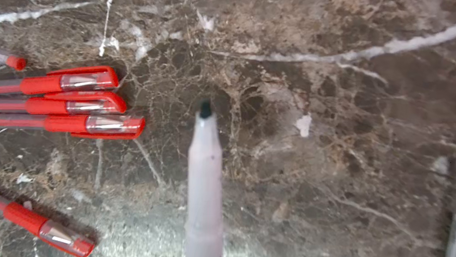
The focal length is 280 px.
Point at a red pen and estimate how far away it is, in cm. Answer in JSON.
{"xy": [87, 78], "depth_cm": 17.1}
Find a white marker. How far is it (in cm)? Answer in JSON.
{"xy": [203, 224], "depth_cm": 7.8}
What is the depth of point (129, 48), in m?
0.174
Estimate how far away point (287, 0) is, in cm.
15.3
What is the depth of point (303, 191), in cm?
15.6
